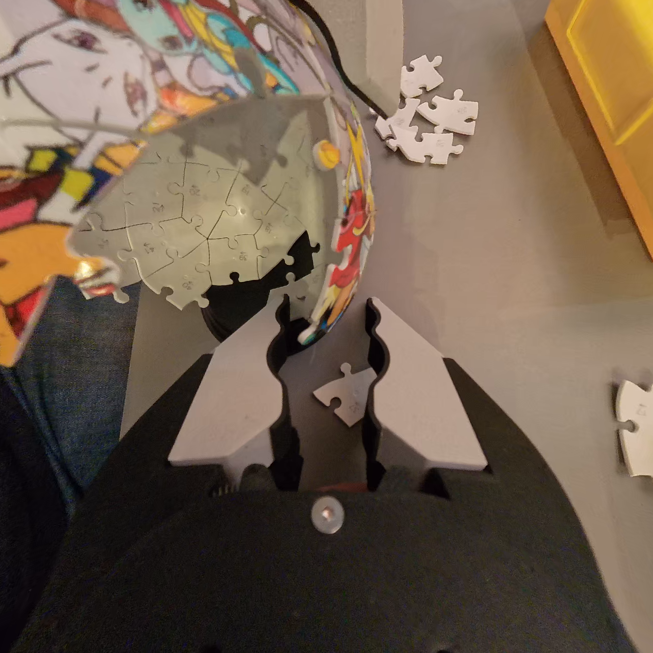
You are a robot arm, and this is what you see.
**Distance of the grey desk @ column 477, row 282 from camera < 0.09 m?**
No

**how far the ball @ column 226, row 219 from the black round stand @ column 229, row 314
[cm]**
I'd say 5.1 cm.

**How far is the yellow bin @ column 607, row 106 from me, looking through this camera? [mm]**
Maybe 132 mm.

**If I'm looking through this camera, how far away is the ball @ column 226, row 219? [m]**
Estimated at 0.141 m.

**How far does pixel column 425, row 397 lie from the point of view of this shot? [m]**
0.079 m, roughly.

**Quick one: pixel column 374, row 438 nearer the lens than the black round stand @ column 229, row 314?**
Yes

